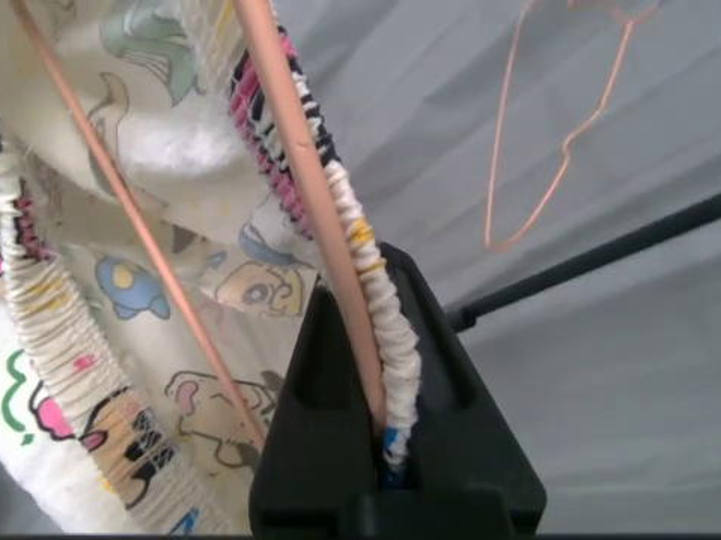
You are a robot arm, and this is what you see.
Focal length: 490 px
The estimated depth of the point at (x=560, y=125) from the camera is 110 centimetres.
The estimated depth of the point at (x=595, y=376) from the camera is 119 centimetres.
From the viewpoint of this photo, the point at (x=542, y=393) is 129 centimetres away.
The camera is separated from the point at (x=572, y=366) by 122 centimetres.
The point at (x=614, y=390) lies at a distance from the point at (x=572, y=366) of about 10 centimetres.
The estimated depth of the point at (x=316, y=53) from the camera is 145 centimetres.
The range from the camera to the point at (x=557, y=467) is 132 centimetres.
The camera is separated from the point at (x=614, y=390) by 117 centimetres.
